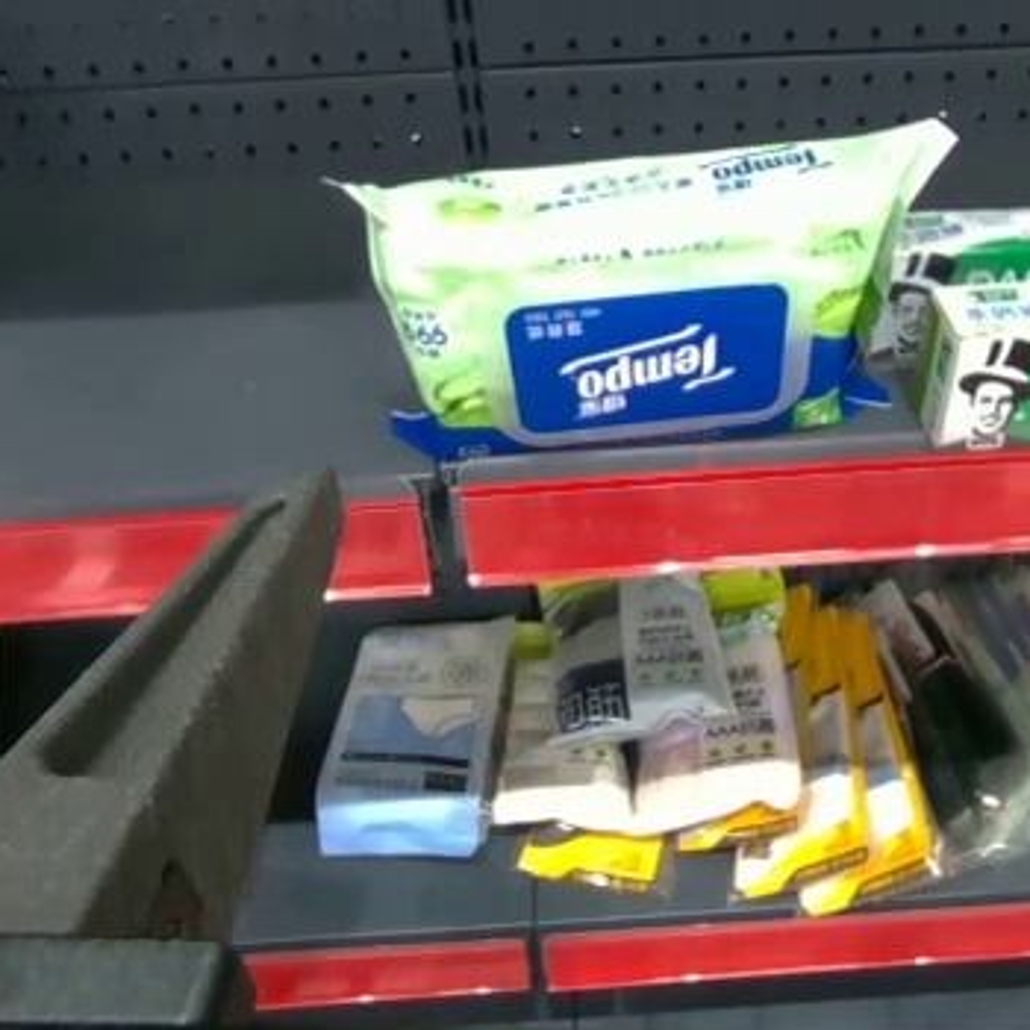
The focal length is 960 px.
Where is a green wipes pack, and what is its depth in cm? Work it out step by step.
Pixel: (628, 295)
Edges: (399, 326), (885, 272)
Size in the image = sqrt((885 - 399)**2 + (326 - 272)**2) = 489 px
True size ~ 17.4 cm
Depth = focal length * true size / size in the image = 960 * 17.4 / 489 = 34.2 cm
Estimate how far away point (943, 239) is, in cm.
39.7
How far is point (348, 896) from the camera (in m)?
0.708
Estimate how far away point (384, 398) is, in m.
0.416
